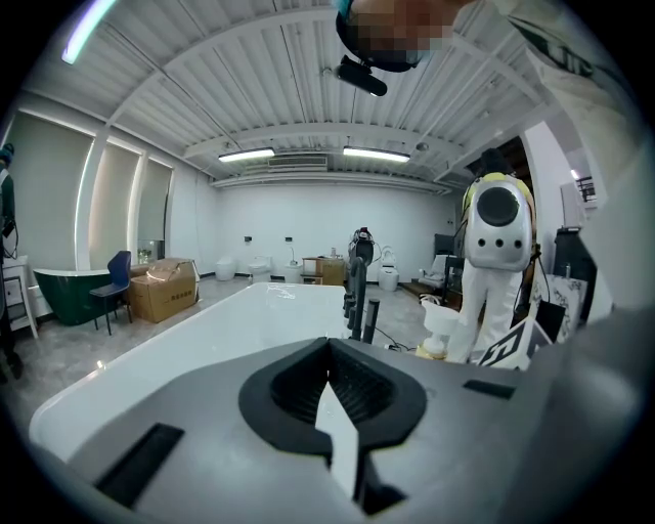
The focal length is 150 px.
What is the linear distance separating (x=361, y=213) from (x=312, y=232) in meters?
1.37

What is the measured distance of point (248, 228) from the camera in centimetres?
395.6

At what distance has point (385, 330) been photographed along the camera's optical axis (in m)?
1.73

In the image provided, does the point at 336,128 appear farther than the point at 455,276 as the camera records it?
No

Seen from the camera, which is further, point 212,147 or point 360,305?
point 212,147

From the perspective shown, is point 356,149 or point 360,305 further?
point 356,149

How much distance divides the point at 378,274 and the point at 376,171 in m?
2.75

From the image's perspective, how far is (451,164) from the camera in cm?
240.2

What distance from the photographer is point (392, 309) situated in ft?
7.83

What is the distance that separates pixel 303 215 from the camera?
388.2cm

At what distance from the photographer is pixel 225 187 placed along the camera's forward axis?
3846mm

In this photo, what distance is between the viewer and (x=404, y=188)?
12.024 ft

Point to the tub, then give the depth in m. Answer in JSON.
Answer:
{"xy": [194, 344], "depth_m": 0.495}

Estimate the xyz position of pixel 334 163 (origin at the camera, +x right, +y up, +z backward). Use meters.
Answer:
(0.201, 2.447, -3.453)

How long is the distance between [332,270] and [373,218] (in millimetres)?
1848

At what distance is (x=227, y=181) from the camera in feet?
11.14

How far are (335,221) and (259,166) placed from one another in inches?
94.32

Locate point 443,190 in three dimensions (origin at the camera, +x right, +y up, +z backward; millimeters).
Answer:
(3182, 1920, -3375)
